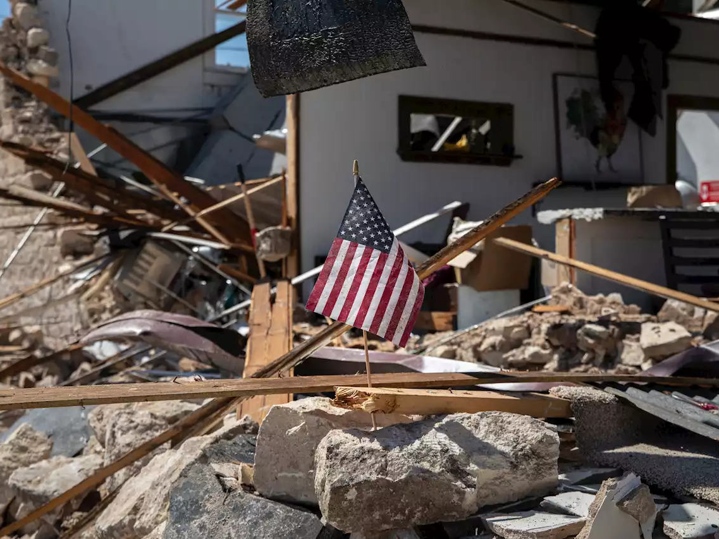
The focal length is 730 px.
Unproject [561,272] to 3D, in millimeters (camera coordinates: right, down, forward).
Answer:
(2030, 26, 7304)

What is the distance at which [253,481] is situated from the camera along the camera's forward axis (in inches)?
126

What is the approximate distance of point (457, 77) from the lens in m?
9.56

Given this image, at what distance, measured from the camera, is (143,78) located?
15.1 m

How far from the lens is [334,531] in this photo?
3004 millimetres

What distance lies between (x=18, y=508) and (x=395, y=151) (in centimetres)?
617

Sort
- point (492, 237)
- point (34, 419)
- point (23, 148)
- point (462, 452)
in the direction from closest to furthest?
point (462, 452)
point (34, 419)
point (492, 237)
point (23, 148)

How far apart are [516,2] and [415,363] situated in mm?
6357

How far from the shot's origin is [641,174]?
1052 centimetres

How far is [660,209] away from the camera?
7510mm

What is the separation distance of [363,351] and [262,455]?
2.53 meters

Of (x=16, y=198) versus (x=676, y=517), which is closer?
(x=676, y=517)

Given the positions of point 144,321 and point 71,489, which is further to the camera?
point 144,321

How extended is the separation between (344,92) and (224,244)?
244cm

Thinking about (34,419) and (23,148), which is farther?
(23,148)

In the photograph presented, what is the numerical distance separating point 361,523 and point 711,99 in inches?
407

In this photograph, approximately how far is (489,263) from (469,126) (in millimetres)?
5065

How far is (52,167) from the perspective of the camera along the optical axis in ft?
28.6

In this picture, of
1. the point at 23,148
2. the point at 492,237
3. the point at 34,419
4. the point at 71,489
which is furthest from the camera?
the point at 23,148

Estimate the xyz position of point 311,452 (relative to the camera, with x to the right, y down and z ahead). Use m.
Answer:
(-0.21, 0.81, 3.19)

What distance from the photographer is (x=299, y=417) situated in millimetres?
3209

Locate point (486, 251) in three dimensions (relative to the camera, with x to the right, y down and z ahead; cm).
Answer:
(123, -18, 700)

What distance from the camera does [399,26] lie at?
134 inches
